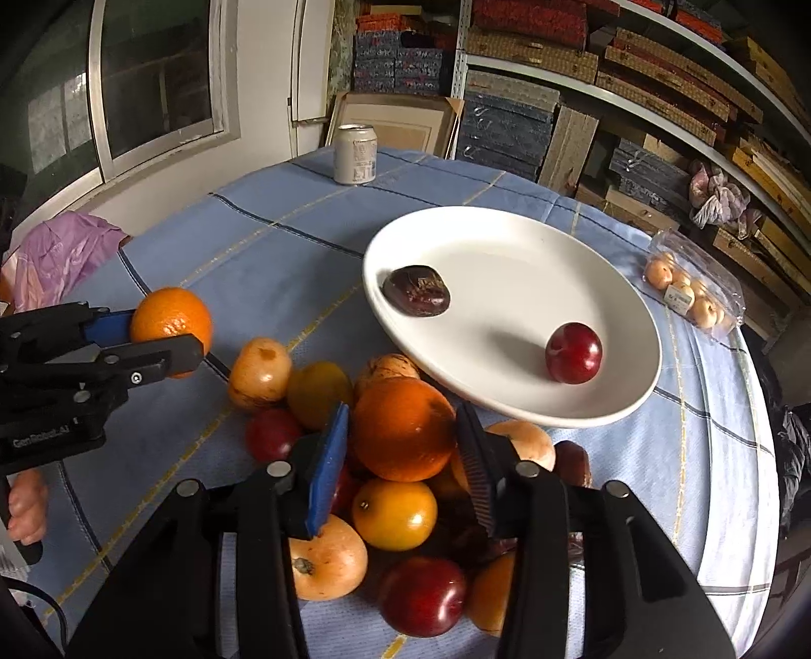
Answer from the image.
Query: Edge to edge, how wide is the dark fruit in cm? Tell me briefly.
Result: About 4.5 centimeters across.
Query: Quick one: the red plum or the dark fruit, which is farther out from the camera? Answer in a sentence.
Result: The dark fruit is further away.
Query: What's the distance between the dark fruit at pixel [417, 291] and the white plate at pixel [507, 254] in cm? Tell me briefly.
Result: 14.4 centimeters
